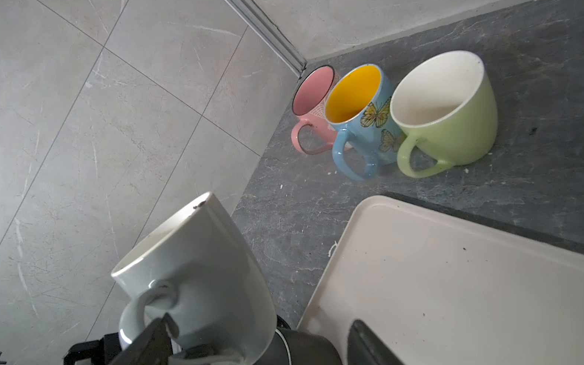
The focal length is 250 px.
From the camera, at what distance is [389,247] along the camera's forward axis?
34.3 centimetres

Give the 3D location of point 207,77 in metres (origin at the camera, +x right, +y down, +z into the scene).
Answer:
(-0.229, -0.262, 0.644)

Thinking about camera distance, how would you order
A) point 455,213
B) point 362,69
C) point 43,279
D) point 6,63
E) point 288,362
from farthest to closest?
point 43,279 → point 6,63 → point 362,69 → point 455,213 → point 288,362

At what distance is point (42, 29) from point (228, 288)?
64.8 cm

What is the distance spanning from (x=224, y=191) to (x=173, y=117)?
242 millimetres

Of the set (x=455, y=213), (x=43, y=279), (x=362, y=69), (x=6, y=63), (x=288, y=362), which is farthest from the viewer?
(x=43, y=279)

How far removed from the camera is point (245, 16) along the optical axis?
66.1cm

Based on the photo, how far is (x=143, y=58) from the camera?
0.55 meters

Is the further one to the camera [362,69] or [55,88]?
[55,88]

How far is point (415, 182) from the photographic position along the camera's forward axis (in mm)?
362

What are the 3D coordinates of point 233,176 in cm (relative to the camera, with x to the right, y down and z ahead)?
(-18.3, -1.6, 74.2)

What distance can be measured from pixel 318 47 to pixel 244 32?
208mm

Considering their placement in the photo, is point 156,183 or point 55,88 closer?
point 55,88

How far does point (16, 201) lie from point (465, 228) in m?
0.79

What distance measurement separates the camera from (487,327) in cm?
25.3

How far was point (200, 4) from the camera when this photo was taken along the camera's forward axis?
603 millimetres

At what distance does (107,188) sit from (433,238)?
25.95 inches

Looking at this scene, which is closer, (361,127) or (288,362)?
(288,362)

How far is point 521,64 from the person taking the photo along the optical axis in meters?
0.34

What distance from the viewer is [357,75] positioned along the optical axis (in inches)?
14.44

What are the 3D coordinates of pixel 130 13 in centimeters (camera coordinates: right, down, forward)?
(-36.4, -35.6, 52.1)

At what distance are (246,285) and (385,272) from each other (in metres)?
0.23

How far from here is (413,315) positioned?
0.29m
